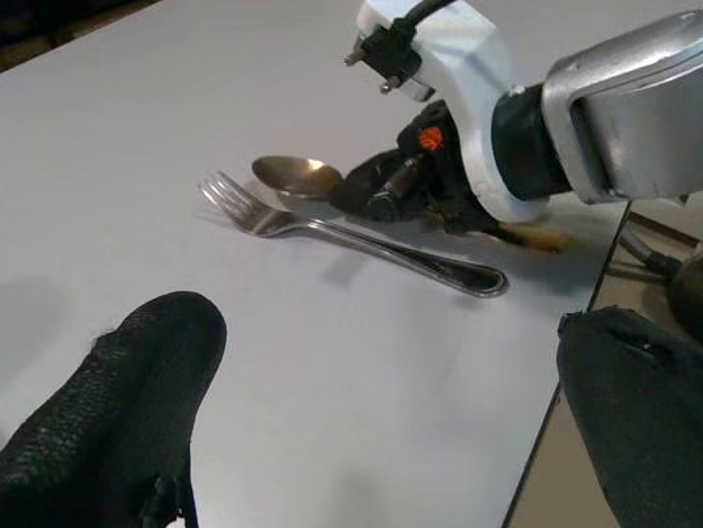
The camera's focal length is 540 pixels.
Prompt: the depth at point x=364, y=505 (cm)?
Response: about 18.5 centimeters

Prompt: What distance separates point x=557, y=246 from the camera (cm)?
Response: about 26.4 centimeters

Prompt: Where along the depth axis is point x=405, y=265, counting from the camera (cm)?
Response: about 26.8 centimeters

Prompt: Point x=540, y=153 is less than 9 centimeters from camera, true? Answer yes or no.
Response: no

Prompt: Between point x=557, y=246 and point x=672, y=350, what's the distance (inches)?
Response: about 7.7 inches

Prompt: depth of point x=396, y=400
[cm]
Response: about 21.5 centimeters

